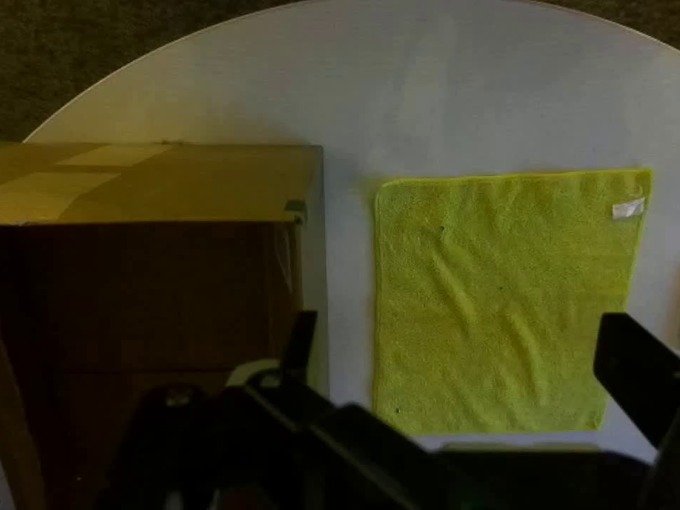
What's farther from the viewpoint: the round table at 472,93 or the yellow-green towel at 507,297? Answer in a sentence. Answer: Comparing the yellow-green towel at 507,297 and the round table at 472,93, the more distant object is the yellow-green towel.
narrower than 0.68 m, the yellow-green towel at 507,297? Write 1 for yes and 0 for no. Answer: 1
